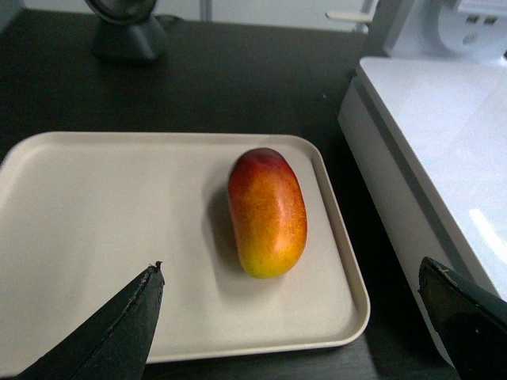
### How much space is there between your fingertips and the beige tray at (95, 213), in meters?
0.233

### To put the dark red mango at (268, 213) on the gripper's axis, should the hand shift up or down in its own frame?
down

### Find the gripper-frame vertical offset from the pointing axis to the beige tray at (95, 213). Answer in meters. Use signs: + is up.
-0.083

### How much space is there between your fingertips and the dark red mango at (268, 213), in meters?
0.125

